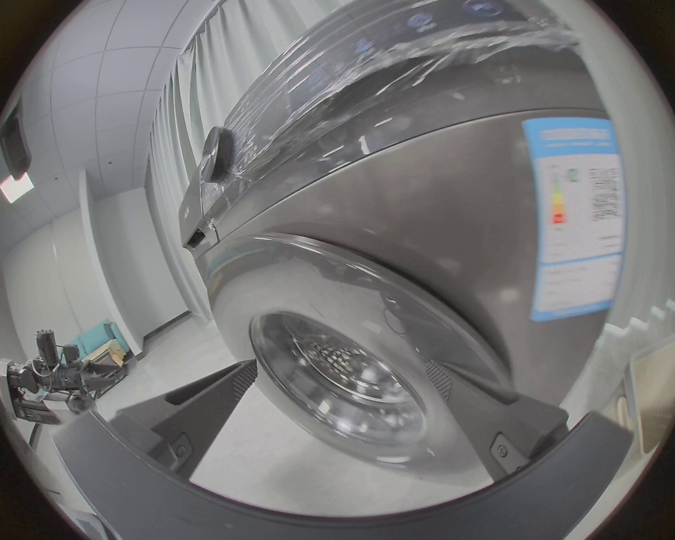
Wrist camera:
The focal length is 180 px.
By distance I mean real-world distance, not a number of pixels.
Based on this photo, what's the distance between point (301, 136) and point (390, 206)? 73 mm
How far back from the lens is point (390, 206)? 99 mm
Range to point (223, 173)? 147 mm
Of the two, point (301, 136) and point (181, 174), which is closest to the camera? point (301, 136)
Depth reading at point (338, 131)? 90 mm
